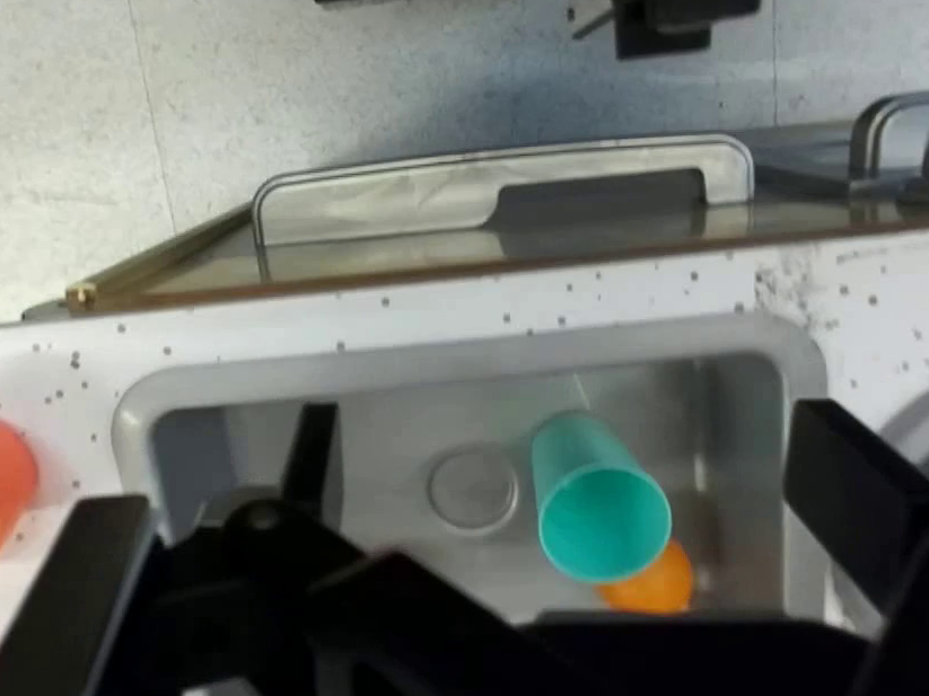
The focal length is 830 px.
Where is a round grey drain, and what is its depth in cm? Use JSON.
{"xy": [473, 491], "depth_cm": 37.3}
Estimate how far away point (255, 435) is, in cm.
37.1
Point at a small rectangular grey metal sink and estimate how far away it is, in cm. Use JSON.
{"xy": [440, 366], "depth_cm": 28.9}
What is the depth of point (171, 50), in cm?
80.4
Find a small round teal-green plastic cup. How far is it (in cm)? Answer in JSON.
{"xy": [596, 493], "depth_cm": 31.8}
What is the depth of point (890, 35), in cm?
76.3
